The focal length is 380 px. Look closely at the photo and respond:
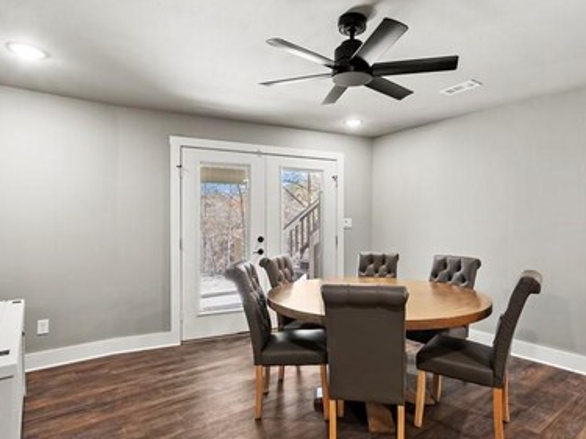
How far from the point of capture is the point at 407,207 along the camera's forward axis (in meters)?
4.66

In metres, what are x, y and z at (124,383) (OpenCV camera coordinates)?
(-1.31, 1.29, 2.99)

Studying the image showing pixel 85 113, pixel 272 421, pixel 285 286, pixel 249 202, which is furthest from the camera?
pixel 249 202

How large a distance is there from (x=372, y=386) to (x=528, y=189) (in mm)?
2634

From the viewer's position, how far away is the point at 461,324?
1995mm

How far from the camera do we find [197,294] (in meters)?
4.06

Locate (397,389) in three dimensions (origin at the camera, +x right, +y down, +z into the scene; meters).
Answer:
(0.54, 0.87, 1.85)

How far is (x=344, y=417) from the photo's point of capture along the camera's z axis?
7.88 feet

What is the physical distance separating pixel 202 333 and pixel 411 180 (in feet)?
9.95

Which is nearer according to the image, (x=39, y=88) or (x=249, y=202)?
(x=39, y=88)

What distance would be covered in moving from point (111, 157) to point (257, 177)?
1466mm

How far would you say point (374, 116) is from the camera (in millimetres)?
4071

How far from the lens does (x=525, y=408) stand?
2.43 meters

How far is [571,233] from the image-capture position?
10.2 feet

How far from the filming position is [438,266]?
3331 mm

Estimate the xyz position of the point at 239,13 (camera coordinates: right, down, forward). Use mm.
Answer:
(-279, -1120, 2101)

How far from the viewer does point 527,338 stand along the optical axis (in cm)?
338

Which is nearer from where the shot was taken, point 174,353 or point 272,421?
point 272,421

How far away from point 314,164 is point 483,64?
234cm

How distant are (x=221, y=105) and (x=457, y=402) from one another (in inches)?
128

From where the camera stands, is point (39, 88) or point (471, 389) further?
point (39, 88)

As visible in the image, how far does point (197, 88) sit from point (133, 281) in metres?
1.97

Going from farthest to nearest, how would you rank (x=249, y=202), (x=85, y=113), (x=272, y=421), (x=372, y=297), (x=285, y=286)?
1. (x=249, y=202)
2. (x=85, y=113)
3. (x=285, y=286)
4. (x=272, y=421)
5. (x=372, y=297)
